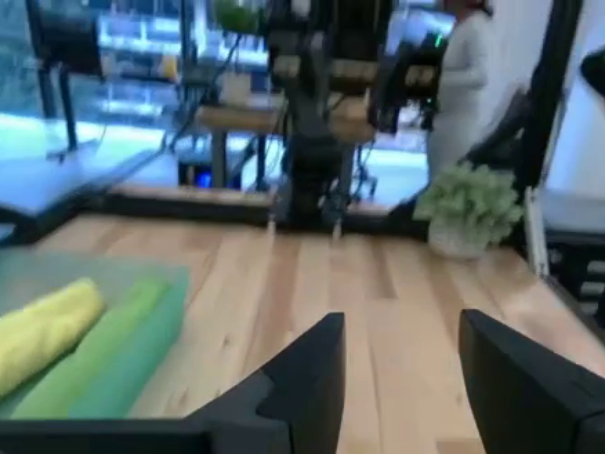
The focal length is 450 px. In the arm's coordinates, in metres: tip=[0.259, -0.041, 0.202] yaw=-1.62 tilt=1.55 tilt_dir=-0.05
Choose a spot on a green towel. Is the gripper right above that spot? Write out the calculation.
Green towel: pixel (46, 405)
Spot straight below the gripper: below the image
Error right in the image: about -0.191 m
Error up in the image: about 0.132 m
Image right, in the arm's axes = (cos(yaw), sin(yaw)) = (cos(-1.62), sin(-1.62)) = (-0.049, -0.999)
Image up, in the arm's axes = (-sin(yaw), cos(yaw)) = (0.999, -0.049)
Move = error right * image right + error up * image up = -0.191 * (-0.049, -0.999) + 0.132 * (0.999, -0.049) = (0.141, 0.184) m
Target = tip + move = (0.259, -0.041) + (0.141, 0.184) = (0.400, 0.143) m
Length of the move = sqrt(0.141^2 + 0.184^2) = 0.232 m
Lined up (within 0.02 m)? 0.232 >= 0.02, so no
